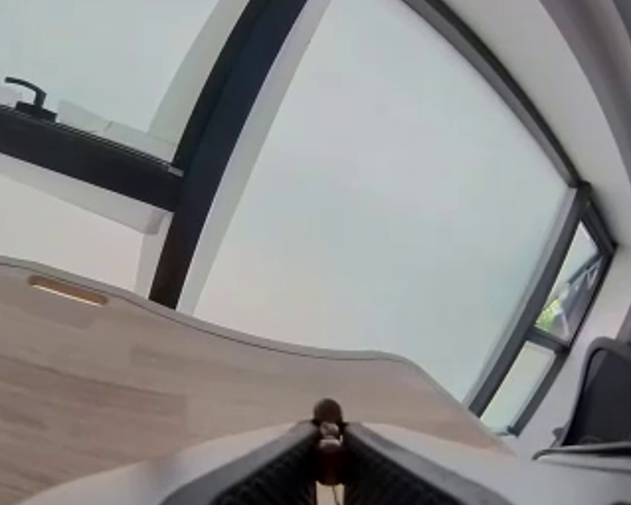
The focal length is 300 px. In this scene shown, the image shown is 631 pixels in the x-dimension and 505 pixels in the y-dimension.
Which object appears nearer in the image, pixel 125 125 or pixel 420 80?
pixel 125 125

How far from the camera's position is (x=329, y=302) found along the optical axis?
3.243ft

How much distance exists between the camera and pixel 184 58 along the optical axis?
666 mm

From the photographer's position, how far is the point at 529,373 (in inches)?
67.08

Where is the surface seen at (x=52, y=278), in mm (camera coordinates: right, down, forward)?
(-384, 31, 356)

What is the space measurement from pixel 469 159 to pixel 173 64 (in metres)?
1.031

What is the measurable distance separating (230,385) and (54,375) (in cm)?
18.4

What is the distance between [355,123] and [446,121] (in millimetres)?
367

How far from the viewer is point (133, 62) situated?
62.4cm

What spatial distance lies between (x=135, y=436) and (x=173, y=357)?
131 mm

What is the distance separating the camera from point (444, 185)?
1038 millimetres

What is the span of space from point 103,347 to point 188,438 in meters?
0.150

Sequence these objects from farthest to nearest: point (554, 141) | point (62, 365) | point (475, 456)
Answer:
point (554, 141)
point (62, 365)
point (475, 456)

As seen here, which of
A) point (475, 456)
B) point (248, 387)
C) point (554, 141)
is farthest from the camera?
point (554, 141)

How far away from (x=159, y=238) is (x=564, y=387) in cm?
264.0

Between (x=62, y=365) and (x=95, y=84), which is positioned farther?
(x=95, y=84)

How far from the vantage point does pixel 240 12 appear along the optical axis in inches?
26.33

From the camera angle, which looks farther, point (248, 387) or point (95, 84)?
point (95, 84)

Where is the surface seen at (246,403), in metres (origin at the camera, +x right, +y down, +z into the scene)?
(-0.077, 0.164, 0.300)

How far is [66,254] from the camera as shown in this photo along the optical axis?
65.8 cm

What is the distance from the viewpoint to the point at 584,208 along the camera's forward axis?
130.1 cm

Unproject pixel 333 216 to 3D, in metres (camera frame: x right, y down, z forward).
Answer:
(0.054, -0.110, 0.916)

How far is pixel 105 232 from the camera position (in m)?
0.684
